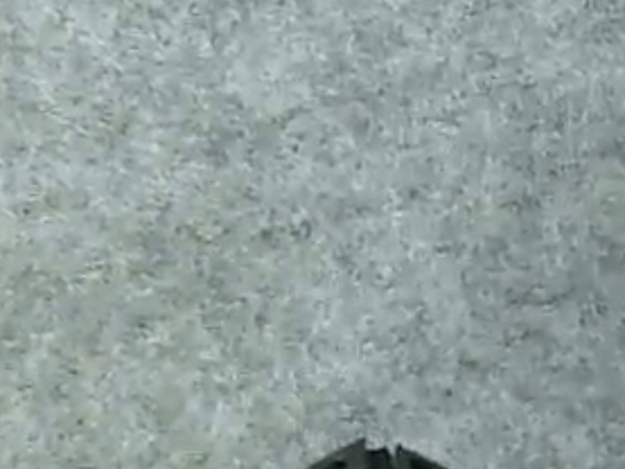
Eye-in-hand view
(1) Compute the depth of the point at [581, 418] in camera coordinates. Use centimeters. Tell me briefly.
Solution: Estimated at 15.8 centimetres.
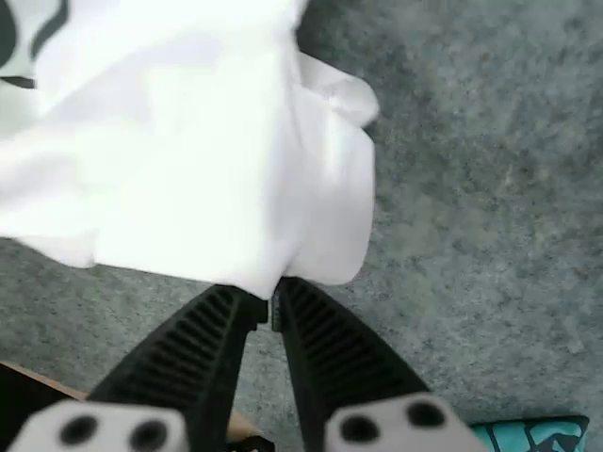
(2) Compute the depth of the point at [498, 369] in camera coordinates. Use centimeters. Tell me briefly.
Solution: Estimated at 23.0 centimetres.
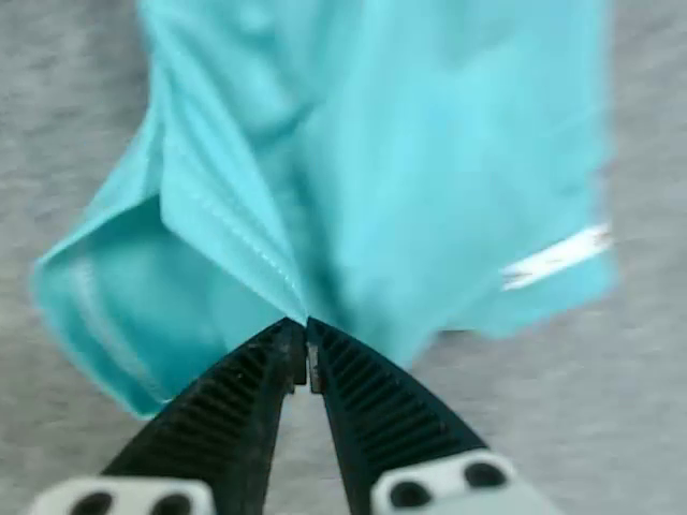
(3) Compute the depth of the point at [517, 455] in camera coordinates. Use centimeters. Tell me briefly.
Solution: Estimated at 29.4 centimetres.
